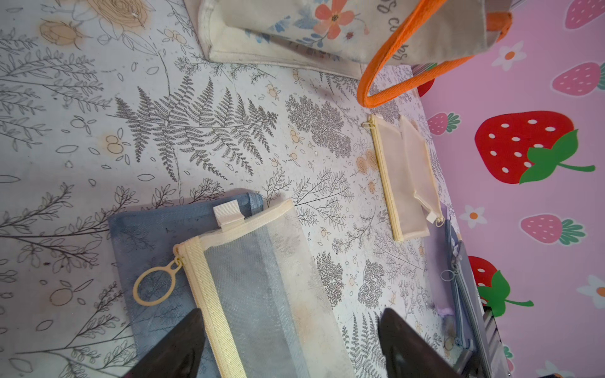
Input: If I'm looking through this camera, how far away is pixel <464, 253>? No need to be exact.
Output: The depth is 46 cm.
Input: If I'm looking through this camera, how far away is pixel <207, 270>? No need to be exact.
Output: The depth is 16 cm.
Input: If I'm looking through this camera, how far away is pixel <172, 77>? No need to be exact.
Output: The depth is 20 cm.
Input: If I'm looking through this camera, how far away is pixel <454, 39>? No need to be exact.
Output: The depth is 20 cm.
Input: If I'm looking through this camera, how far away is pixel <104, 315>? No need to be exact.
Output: The depth is 13 cm.
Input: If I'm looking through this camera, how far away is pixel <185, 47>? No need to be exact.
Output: The depth is 21 cm.
